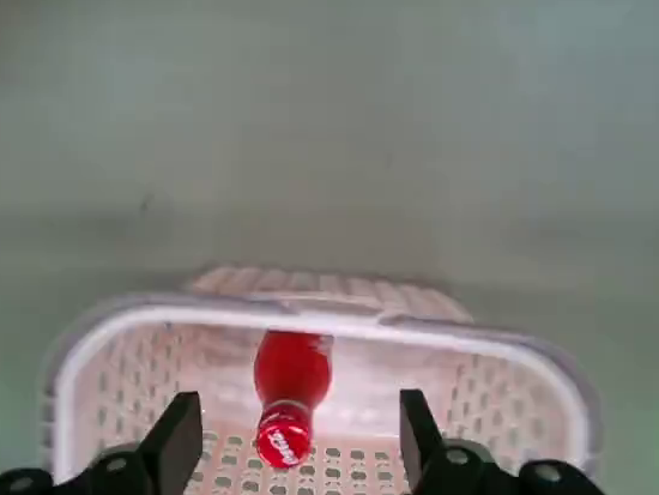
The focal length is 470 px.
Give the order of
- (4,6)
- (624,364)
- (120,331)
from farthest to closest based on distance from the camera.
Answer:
(624,364) > (4,6) > (120,331)

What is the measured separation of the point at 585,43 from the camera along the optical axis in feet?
1.16

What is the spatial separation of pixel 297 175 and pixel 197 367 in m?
0.20

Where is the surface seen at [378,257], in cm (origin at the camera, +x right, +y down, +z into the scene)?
(4.2, 0.8, 40.4)

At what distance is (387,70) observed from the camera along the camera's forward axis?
361 millimetres

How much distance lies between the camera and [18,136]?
0.38 meters

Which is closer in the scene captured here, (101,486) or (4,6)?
(101,486)

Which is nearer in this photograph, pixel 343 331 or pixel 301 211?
pixel 343 331

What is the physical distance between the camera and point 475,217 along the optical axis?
1.294ft

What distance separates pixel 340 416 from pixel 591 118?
1.126 feet

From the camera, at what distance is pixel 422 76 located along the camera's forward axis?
362 mm

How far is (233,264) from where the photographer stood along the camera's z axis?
407mm

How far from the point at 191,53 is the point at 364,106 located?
0.14m

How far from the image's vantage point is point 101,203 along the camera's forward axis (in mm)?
393

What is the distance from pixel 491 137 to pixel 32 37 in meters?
0.37

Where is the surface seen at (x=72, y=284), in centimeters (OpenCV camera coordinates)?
(-23.1, 3.3, 41.4)

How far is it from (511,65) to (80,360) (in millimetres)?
359

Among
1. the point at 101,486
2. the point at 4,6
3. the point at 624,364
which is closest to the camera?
the point at 101,486

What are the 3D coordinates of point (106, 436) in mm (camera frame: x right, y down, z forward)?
(-140, 119, 291)

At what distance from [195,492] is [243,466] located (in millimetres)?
45

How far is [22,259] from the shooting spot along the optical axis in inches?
16.06

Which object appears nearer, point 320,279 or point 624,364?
point 320,279

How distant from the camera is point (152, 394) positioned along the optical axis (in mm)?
360
